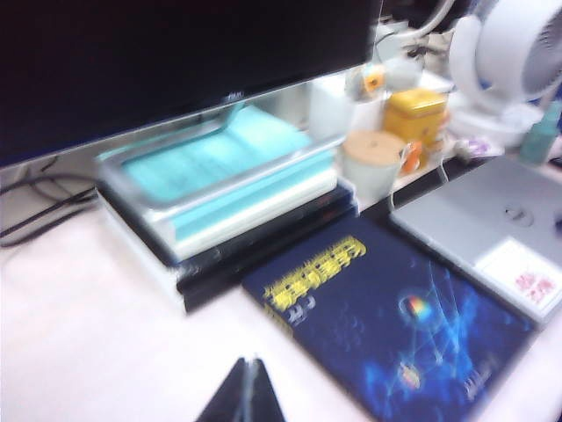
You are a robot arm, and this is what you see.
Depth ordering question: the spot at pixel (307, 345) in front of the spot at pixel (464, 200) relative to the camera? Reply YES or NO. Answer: YES
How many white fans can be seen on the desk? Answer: There is one white fan.
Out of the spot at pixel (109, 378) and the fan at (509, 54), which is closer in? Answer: It looks like the spot at pixel (109, 378) is nearer.
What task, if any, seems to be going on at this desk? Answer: No clear task is under way; the gripper is just over the desk and isn't holding anything.
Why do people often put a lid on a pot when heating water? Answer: A lid traps heat and steam, so the water boils sooner.
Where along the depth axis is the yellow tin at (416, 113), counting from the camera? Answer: 0.625m.
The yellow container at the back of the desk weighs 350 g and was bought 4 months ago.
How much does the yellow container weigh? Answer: 350 g
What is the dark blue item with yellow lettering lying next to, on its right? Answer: The grey laptop
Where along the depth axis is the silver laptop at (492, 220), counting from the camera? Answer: Depth: 0.568m.
